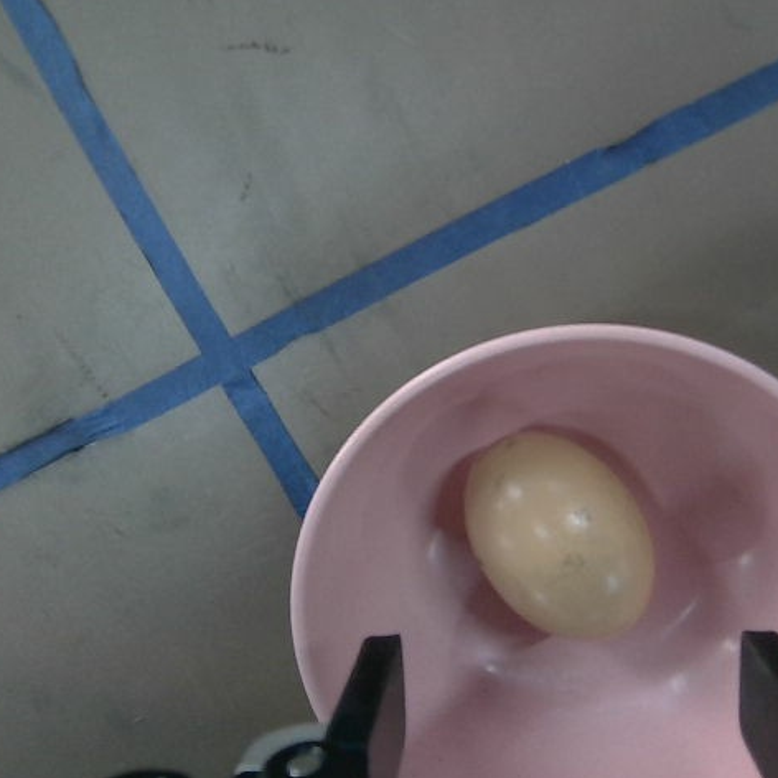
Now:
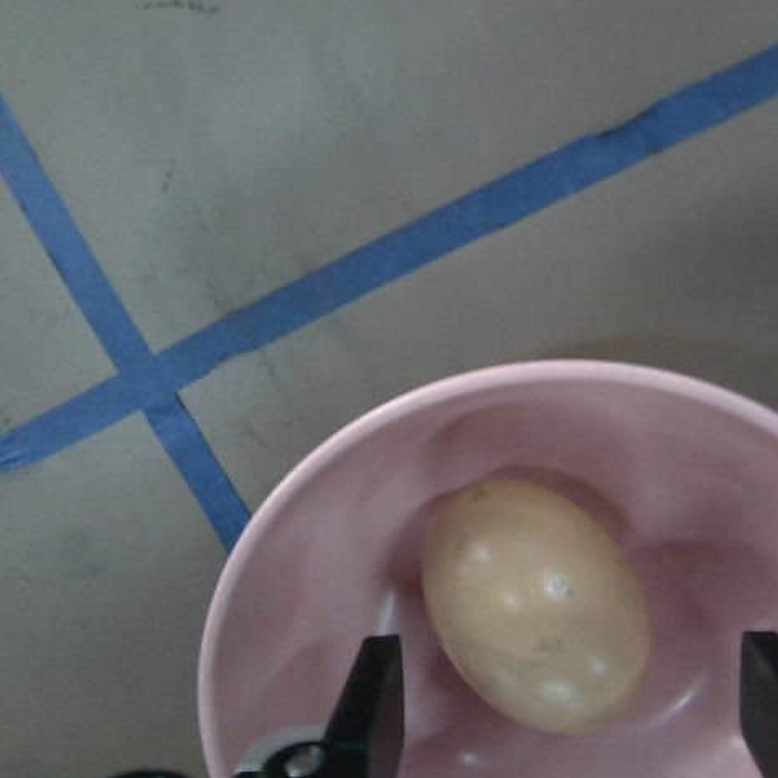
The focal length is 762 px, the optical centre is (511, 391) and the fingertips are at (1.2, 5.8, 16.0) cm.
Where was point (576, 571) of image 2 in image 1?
[593, 503]
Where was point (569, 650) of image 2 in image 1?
[588, 565]
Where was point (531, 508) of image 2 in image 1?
[555, 454]
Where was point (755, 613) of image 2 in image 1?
[742, 547]
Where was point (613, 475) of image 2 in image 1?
[623, 427]
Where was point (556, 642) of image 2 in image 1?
[578, 557]
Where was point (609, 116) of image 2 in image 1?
[613, 134]
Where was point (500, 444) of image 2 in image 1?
[528, 402]
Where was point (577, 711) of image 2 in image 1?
[595, 618]
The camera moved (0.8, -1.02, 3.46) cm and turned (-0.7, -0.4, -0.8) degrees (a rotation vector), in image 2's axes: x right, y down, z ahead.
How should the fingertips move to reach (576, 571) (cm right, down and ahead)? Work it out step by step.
Same point in image 1: (593, 503)
Lens distortion: small
Without the rotation = (593, 503) rotated by (0.7, 0.4, 0.8) degrees = (597, 495)
Disparity in y = 495 − 571 = -76 px
Pixels from centre = 495 − 391 = 104 px
Depth = (focal length × move down − pixels from centre × move ahead) ÷ disparity = (762 × (-1.02) − 104 × 3.46) ÷ (-76) = (-777.24 − 359.84) ÷ (-76) = -1137.08 ÷ (-76) = 15.0 cm
Right of the camera = (x − centre x) × depth ÷ focal length = (576 − 511) × 15.0 ÷ 762 = 1.3 cm
Down from the camera = (y − centre y) × depth ÷ focal length = (571 − 391) × 15.0 ÷ 762 = 3.5 cm
From the fingertips = (right, down, depth) − fingertips = (1.3, 3.5, 15.0) − (1.2, 5.8, 16.0) = (0.1, -2.3, -1.0) cm
Is that point where the fingertips would close? no
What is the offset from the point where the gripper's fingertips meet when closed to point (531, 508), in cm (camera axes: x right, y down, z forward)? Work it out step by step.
Same point in image 1: (555, 454)
Lens distortion: small
Without the rotation = (555, 454) rotated by (0.7, 0.4, 0.8) degrees = (559, 445)
Disparity in y = 445 − 508 = -63 px
Pixels from centre = 445 − 391 = 54 px
Depth = (focal length × move down − pixels from centre × move ahead) ÷ disparity = (762 × (-1.02) − 54 × 3.46) ÷ (-63) = (-777.24 − 186.84) ÷ (-63) = -964.08 ÷ (-63) = 15.3 cm
Right of the camera = (x − centre x) × depth ÷ focal length = (531 − 511) × 15.3 ÷ 762 = 0.4 cm
Down from the camera = (y − centre y) × depth ÷ focal length = (508 − 391) × 15.3 ÷ 762 = 2.3 cm
From the fingertips = (right, down, depth) − fingertips = (0.4, 2.3, 15.3) − (1.2, 5.8, 16.0) = (-0.8, -3.5, -0.7) cm
Is that point where the fingertips would close? no
